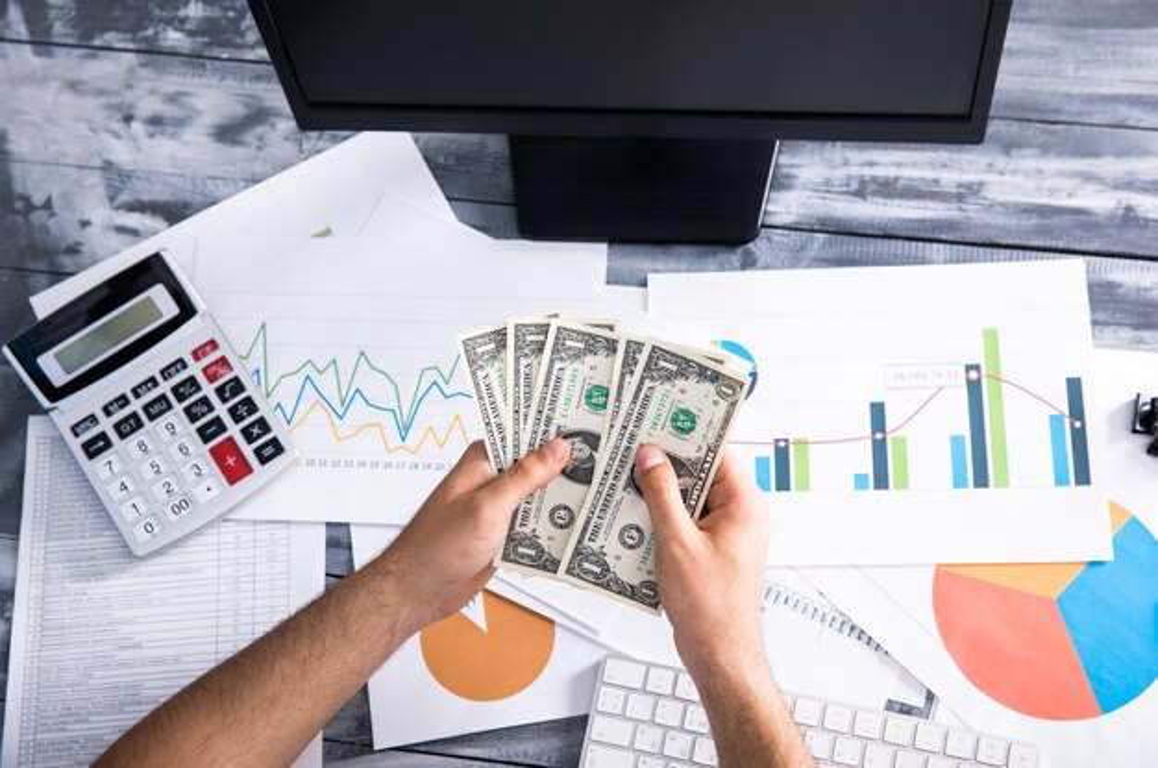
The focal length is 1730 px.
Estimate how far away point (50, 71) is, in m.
1.193
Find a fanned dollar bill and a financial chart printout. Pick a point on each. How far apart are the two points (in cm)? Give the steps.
Fanned dollar bill: pixel (690, 446), depth ≈ 102.6 cm
Financial chart printout: pixel (912, 409), depth ≈ 109.9 cm
Gap in the image plane ≈ 14.7 cm
Depth gap = 109.9 - 102.6 = 7.3 cm
Straight-line distance = √(gap in the image plane² + depth gap²) = √(14.7² + 7.3²) = 16.4 cm
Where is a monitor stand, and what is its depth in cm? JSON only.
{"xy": [640, 189], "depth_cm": 111.4}
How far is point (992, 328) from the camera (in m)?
1.107
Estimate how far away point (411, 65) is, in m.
0.995
